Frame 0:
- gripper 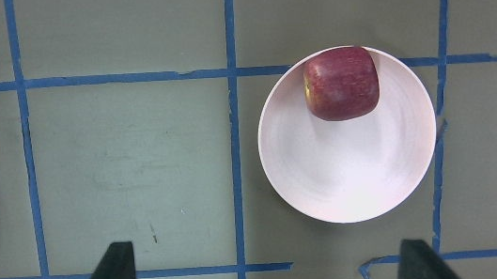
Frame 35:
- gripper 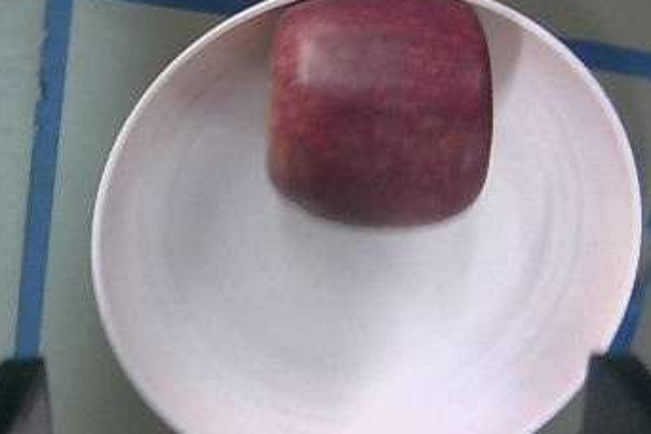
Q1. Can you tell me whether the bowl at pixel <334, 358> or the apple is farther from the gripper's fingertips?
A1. The bowl

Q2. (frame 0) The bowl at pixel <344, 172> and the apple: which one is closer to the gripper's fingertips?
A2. The apple

